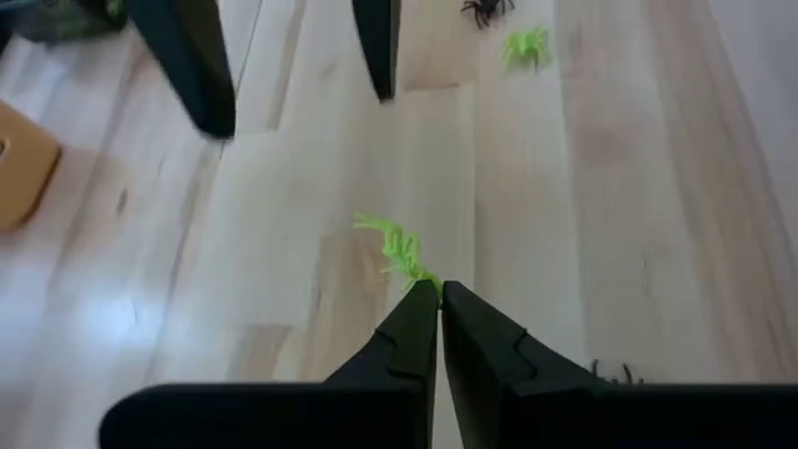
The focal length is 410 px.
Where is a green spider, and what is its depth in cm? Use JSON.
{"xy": [525, 48], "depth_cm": 22.4}
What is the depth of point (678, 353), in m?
0.154
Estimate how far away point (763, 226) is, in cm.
16.1
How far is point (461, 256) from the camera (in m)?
0.197
